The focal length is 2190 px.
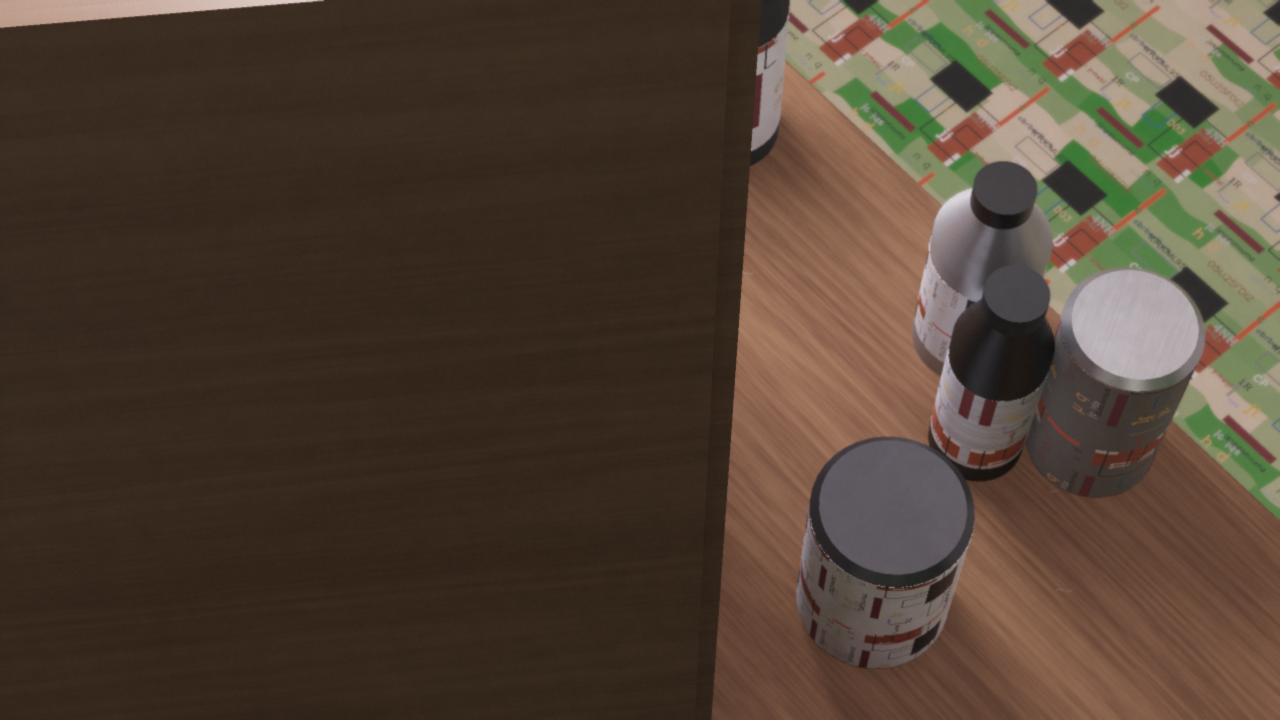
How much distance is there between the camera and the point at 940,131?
7.543 ft

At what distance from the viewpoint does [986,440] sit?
3.485 feet

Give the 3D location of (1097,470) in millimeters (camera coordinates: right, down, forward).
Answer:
(223, 54, 1067)

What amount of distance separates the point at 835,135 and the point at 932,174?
3.571 feet

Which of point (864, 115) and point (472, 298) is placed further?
point (864, 115)

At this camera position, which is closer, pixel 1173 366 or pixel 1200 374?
pixel 1173 366

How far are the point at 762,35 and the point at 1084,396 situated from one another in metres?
0.244

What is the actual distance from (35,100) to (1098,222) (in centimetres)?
186.3

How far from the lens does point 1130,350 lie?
3.279 ft

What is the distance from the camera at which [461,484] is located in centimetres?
67.6

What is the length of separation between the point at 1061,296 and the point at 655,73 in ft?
5.755

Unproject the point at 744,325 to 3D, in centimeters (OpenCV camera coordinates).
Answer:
(5.5, -1.8, 114.7)

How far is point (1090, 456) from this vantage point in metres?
1.056

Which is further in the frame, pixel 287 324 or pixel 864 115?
pixel 864 115

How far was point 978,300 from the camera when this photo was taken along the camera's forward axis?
1.056 m

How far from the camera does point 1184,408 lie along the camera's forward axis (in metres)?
2.140

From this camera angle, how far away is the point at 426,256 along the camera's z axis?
55.7cm
